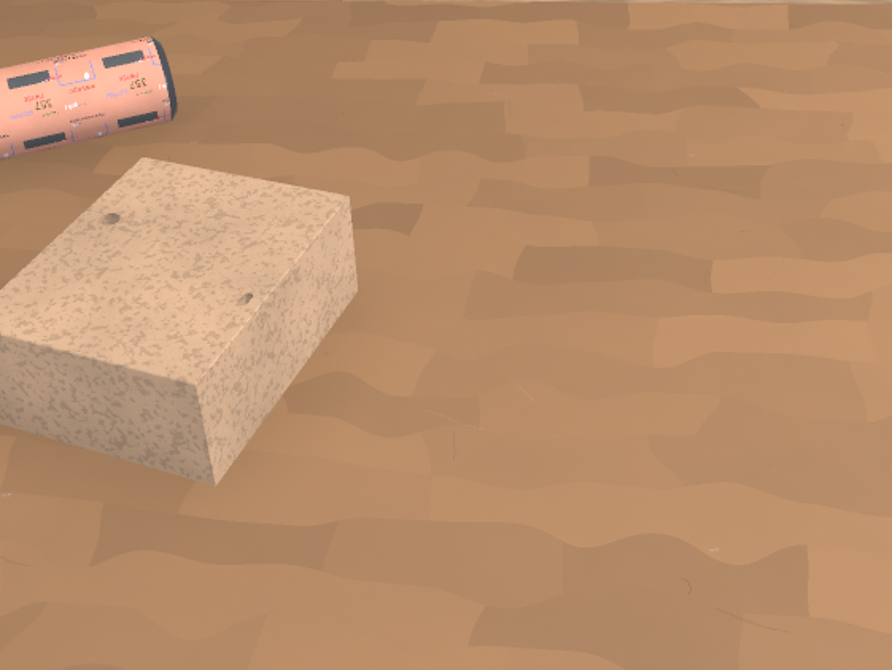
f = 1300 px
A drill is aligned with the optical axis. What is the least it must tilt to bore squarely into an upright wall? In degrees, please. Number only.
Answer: 39
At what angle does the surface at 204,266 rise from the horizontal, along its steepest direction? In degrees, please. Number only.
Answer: 0
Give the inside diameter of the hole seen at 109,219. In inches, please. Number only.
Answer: 0.4
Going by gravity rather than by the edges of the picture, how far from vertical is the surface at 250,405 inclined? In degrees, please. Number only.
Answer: 0
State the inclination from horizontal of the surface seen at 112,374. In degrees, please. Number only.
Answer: 90
